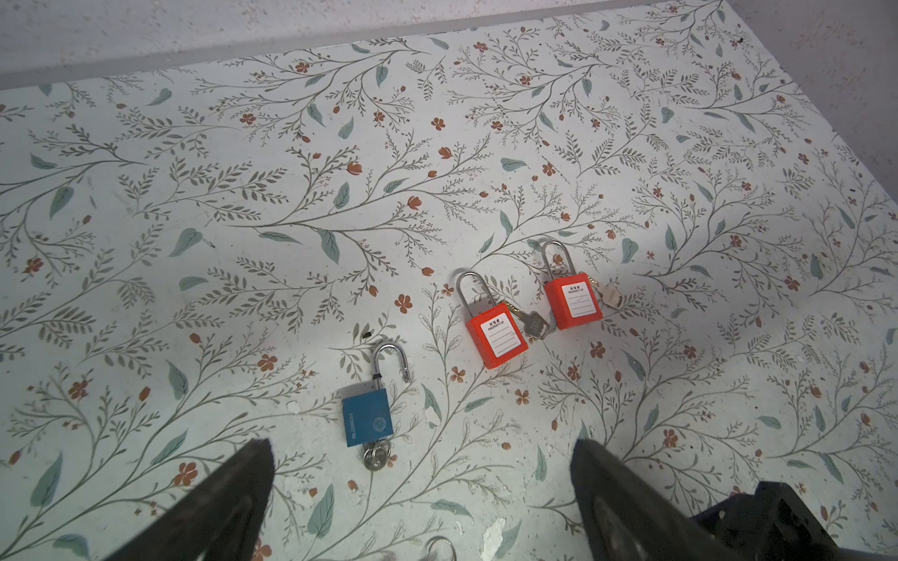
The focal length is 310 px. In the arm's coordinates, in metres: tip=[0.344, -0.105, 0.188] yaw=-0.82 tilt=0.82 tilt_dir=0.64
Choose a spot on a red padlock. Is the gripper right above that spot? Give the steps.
Red padlock: at (494, 330)
Where the gripper would land: (393, 421)
Gap right in the picture ≈ 0.088 m
Gap up in the picture ≈ 0.071 m
Picture right, in the arm's axes = (cos(yaw), sin(yaw)) = (cos(-0.82), sin(-0.82)) = (0.682, -0.731)
Picture up, in the arm's axes = (-sin(yaw), cos(yaw)) = (0.731, 0.682)
Move = gap right × picture right + gap up × picture up = 0.088 × (0.682, -0.731) + 0.071 × (0.731, 0.682) = (0.112, -0.016) m
New position = tip + move = (0.344, -0.105) + (0.112, -0.016) = (0.456, -0.121) m
Length of the move = √(0.112² + (-0.016)²) = 0.113 m
Lined up (within 0.02 m)? 0.113 ≥ 0.02, so no
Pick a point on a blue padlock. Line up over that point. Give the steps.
Blue padlock: at (366, 419)
Where the gripper would land: (393, 421)
Gap right in the picture ≈ -0.021 m
Gap up in the picture ≈ 0.002 m
Picture right, in the arm's axes = (cos(yaw), sin(yaw)) = (cos(-0.82), sin(-0.82)) = (0.682, -0.731)
Picture up, in the arm's axes = (-sin(yaw), cos(yaw)) = (0.731, 0.682)
Move = gap right × picture right + gap up × picture up = -0.021 × (0.682, -0.731) + 0.002 × (0.731, 0.682) = (-0.013, 0.017) m
New position = tip + move = (0.344, -0.105) + (-0.013, 0.017) = (0.331, -0.088) m
Length of the move = √((-0.013)² + 0.017²) = 0.021 m
Already lined up (within 0.02 m)? 0.021 ≥ 0.02, so no
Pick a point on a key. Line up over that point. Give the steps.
Key: at (534, 324)
Where the gripper would land: (393, 421)
Gap right in the picture ≈ 0.138 m
Gap up in the picture ≈ 0.082 m
Picture right, in the arm's axes = (cos(yaw), sin(yaw)) = (cos(-0.82), sin(-0.82)) = (0.682, -0.731)
Picture up, in the arm's axes = (-sin(yaw), cos(yaw)) = (0.731, 0.682)
Move = gap right × picture right + gap up × picture up = 0.138 × (0.682, -0.731) + 0.082 × (0.731, 0.682) = (0.154, -0.045) m
New position = tip + move = (0.344, -0.105) + (0.154, -0.045) = (0.498, -0.150) m
Length of the move = √(0.154² + (-0.045)²) = 0.160 m
Already lined up (within 0.02 m)? 0.160 ≥ 0.02, so no
